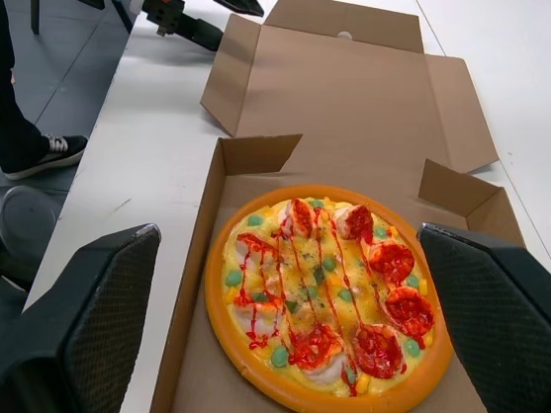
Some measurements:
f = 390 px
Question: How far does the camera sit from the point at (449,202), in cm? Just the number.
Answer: 33.3

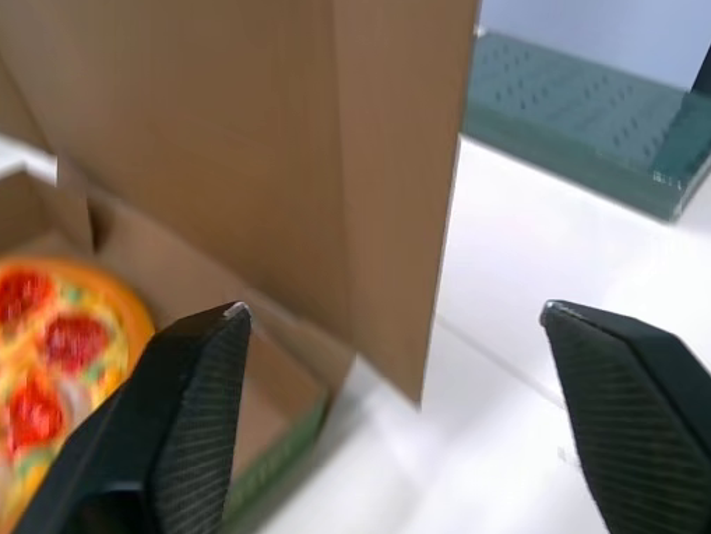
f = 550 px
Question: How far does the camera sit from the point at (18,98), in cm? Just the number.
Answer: 28.8

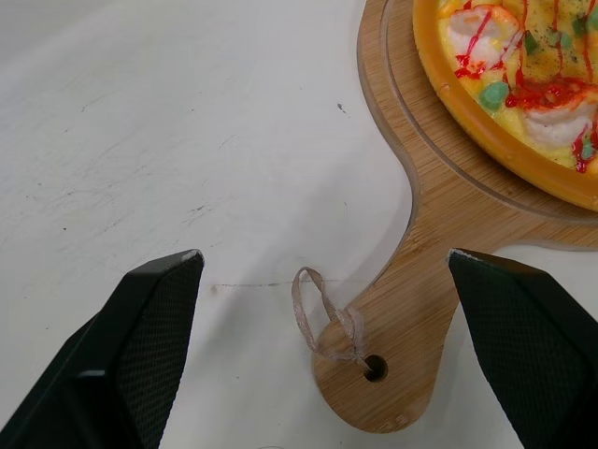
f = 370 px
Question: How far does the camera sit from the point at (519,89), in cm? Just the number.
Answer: 14.6

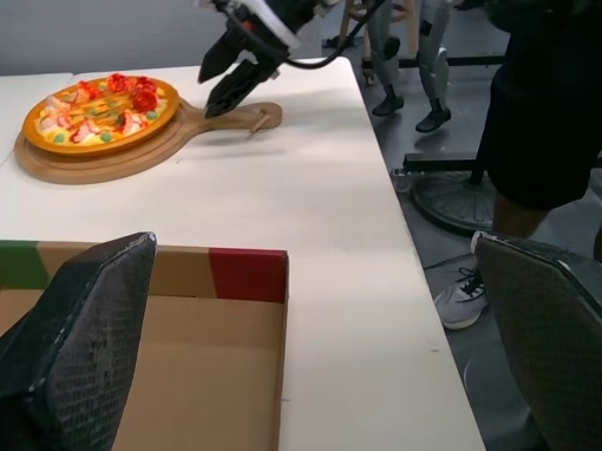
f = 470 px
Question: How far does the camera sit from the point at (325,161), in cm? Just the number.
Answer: 45.7

